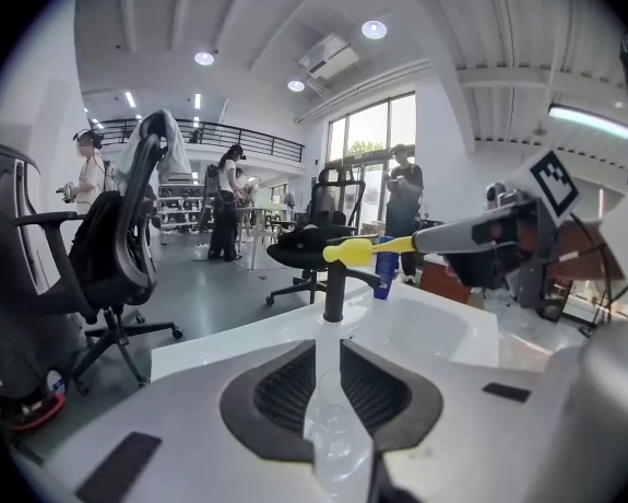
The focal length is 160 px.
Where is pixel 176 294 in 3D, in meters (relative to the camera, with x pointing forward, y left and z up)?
(1.225, 1.236, -0.373)

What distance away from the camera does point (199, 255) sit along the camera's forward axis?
241.5cm

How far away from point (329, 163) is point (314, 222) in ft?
15.11

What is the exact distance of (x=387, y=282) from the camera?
438mm

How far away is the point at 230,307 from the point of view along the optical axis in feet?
3.79

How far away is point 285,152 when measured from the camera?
5.52 m

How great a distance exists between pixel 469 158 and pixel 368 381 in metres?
4.02

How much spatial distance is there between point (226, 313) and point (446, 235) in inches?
51.28

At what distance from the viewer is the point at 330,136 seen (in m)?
4.99

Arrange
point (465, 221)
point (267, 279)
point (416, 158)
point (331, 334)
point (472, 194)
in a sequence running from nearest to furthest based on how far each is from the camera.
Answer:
point (465, 221) → point (331, 334) → point (267, 279) → point (472, 194) → point (416, 158)

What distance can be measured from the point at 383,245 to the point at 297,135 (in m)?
6.97

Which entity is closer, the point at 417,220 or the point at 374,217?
the point at 417,220

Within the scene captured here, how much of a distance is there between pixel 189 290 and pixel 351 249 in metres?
1.71

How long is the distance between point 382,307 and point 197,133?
6.30 m

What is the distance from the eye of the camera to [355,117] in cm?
419.6

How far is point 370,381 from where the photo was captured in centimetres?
6.4

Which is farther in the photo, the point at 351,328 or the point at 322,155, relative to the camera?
the point at 322,155

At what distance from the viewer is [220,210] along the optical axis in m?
2.03

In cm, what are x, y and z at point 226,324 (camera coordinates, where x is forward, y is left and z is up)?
(96.9, 58.0, -47.1)

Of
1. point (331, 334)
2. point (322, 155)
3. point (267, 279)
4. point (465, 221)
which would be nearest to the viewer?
point (465, 221)

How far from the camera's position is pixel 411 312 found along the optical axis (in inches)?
15.44

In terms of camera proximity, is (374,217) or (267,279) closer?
(267,279)

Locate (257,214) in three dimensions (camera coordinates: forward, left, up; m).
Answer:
(1.933, 0.688, 0.443)
